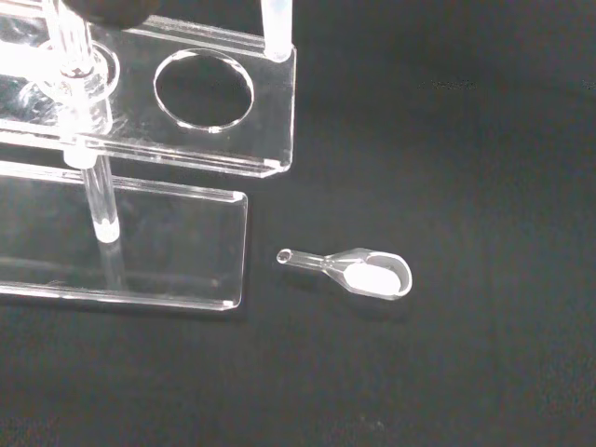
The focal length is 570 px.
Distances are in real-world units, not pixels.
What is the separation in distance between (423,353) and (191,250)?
0.632 ft

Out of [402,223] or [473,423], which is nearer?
[473,423]

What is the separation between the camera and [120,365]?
38.3 centimetres

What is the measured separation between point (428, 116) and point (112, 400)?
365 millimetres

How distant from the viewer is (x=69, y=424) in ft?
1.186

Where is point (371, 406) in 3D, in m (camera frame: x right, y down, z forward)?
(0.050, 0.131, 0.409)

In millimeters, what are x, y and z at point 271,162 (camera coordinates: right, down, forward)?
(-13, -28, 255)

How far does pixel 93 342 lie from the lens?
1.263 ft

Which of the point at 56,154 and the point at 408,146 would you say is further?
the point at 408,146

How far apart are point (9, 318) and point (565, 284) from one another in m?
0.434

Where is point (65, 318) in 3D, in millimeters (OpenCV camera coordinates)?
(-159, 64, 387)

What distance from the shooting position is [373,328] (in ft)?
1.427

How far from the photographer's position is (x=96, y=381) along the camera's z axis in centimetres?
37.6

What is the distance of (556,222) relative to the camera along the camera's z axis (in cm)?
51.9

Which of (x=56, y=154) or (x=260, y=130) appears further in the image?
(x=56, y=154)

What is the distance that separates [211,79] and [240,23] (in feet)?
0.238

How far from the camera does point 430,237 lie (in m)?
0.481

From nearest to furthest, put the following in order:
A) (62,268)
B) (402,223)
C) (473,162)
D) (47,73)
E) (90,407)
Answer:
(47,73) → (90,407) → (62,268) → (402,223) → (473,162)

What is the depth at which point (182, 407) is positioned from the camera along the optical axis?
38.1cm

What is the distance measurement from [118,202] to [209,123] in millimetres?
104

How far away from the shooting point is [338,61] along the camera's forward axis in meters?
0.541

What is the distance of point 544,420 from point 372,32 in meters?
0.382

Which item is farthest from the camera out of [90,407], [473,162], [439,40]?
[439,40]
